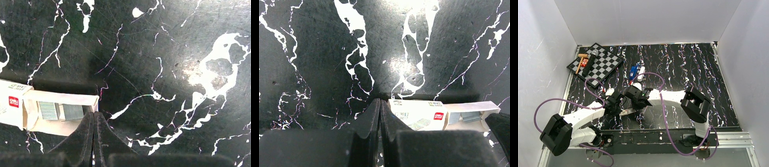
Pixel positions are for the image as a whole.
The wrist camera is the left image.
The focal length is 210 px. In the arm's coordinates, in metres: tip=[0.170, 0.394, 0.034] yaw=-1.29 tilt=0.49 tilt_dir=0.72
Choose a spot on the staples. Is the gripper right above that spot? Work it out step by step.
Staples: at (61, 111)
Going straight down, the gripper lands at: (98, 107)
Error right in the image ≈ -0.026 m
Error up in the image ≈ -0.001 m
Image right, in the arm's axes = (cos(yaw), sin(yaw)) = (cos(-1.29), sin(-1.29)) = (0.277, -0.961)
Image up, in the arm's axes = (-sin(yaw), cos(yaw)) = (0.961, 0.277)
Move = error right × image right + error up × image up = -0.026 × (0.277, -0.961) + (-0.001) × (0.961, 0.277) = (-0.008, 0.025) m
Target = tip + move = (0.170, 0.394) + (-0.008, 0.025) = (0.162, 0.419) m
Length of the move = √((-0.008)² + 0.025²) = 0.026 m
Lined up (within 0.02 m)? 0.026 ≥ 0.02, so no
